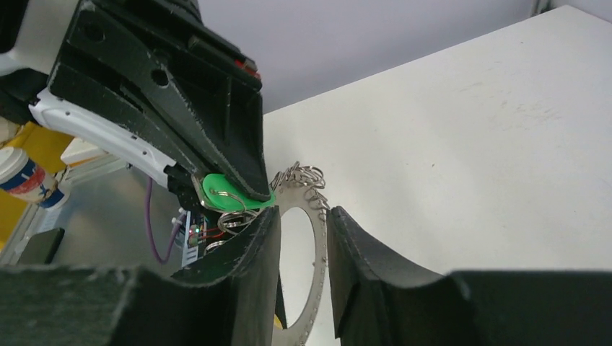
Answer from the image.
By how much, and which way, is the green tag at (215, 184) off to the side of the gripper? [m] I need to move sideways to line up with the green tag at (215, 184), and the move is 0.045 meters left.
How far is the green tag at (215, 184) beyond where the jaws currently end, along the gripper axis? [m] The forward offset of the green tag at (215, 184) from the gripper's fingertips along the tool axis is 0.016 meters.
